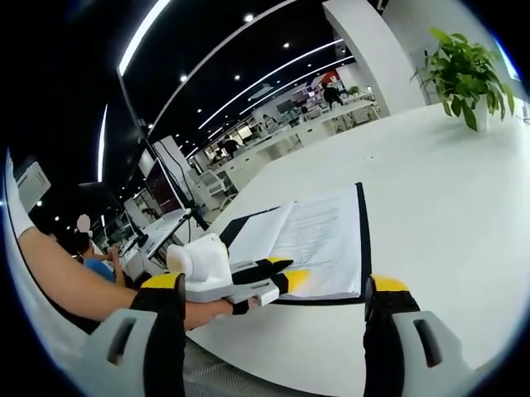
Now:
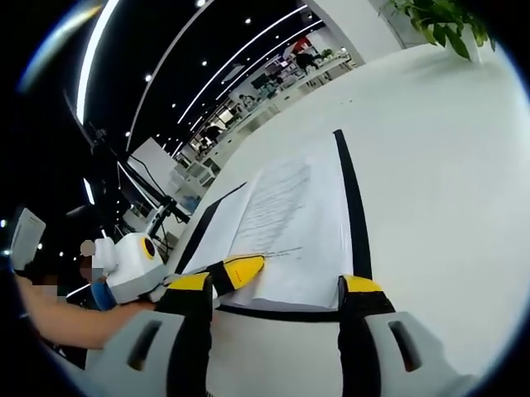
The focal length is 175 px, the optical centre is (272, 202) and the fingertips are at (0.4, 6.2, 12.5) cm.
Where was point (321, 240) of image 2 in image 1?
[345, 258]
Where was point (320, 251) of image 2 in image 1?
[343, 264]
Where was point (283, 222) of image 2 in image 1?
[316, 245]
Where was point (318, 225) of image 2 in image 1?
[342, 249]
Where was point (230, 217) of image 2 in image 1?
[263, 235]
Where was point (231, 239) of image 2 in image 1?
[267, 252]
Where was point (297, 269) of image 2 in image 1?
[328, 273]
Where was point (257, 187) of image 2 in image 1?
[290, 215]
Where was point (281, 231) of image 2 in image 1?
[316, 251]
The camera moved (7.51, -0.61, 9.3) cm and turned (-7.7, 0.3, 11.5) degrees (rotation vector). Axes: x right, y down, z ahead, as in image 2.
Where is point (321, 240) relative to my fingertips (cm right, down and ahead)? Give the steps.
Match in image 1: (345, 258)
Lens distortion: too large to triangulate
Depth ≈ 15.6 cm
Right of the camera ≈ 4.6 cm
Down from the camera ≈ 3.5 cm
From the fingertips = (right, down, depth) − fingertips = (4.6, 3.5, 15.6) − (0.4, 6.2, 12.5) = (4.2, -2.7, 3.1) cm
Would closing now pinch that exact spot? no
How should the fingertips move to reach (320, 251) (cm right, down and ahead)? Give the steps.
Match in image 1: (343, 264)
Lens distortion: too large to triangulate
Depth ≈ 14.9 cm
Right of the camera ≈ 4.3 cm
Down from the camera ≈ 4.4 cm
From the fingertips = (right, down, depth) − fingertips = (4.3, 4.4, 14.9) − (0.4, 6.2, 12.5) = (3.9, -1.8, 2.4) cm
Would closing now pinch that exact spot? no
